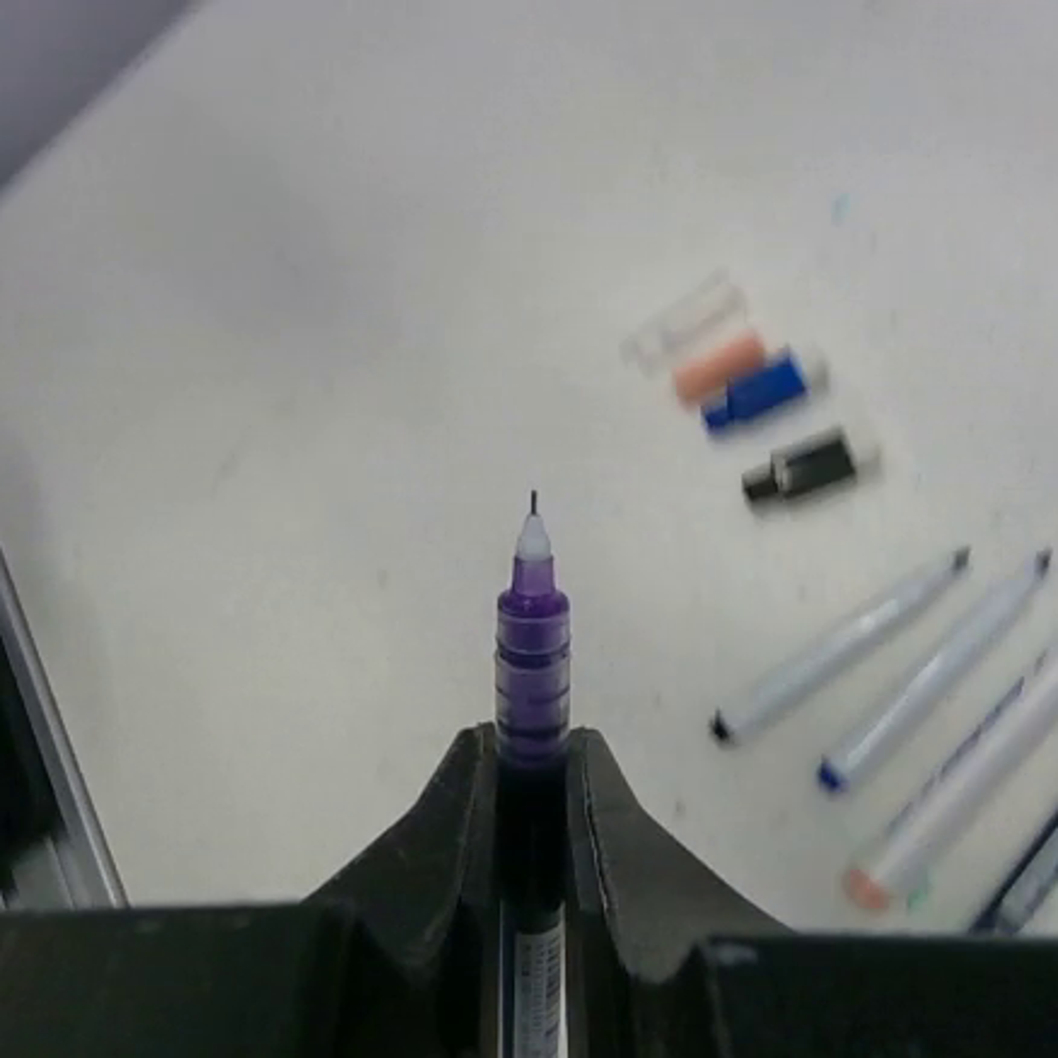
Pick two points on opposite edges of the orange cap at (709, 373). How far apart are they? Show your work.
Actual span ≈ 3.3 cm
Endpoints: (676, 397), (759, 338)
Span in pixels = √((759 − 676)² + (397 − 338)²) = 102 px
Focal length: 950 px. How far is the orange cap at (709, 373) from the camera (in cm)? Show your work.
Depth = focal length × actual span ÷ span in pixels = 950 × 3.3 ÷ 102 = 30.7 cm
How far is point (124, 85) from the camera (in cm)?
49.4
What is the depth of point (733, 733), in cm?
27.5
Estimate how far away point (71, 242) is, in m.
0.47
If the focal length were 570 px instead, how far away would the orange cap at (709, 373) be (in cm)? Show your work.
Depth = focal length × actual span ÷ span in pixels = 570 × 3.3 ÷ 102 = 18.4 cm
